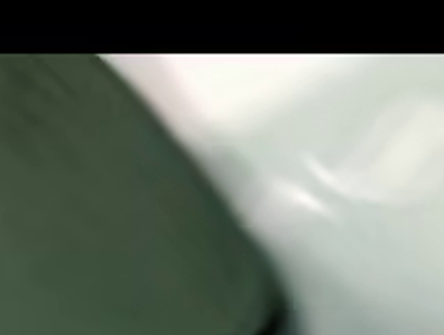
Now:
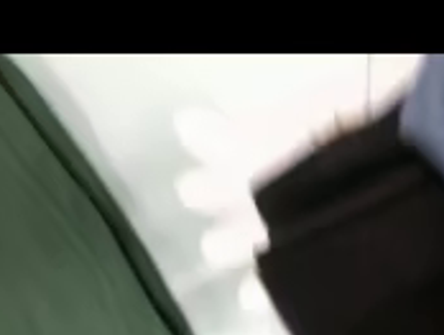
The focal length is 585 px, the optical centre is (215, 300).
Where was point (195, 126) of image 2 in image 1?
out of view
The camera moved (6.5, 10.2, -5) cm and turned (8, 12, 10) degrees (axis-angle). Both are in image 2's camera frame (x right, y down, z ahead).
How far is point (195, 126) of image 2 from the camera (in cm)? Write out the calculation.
Match in image 1: out of view, so can't triangulate
Depth by eye ≈ 18.8 cm
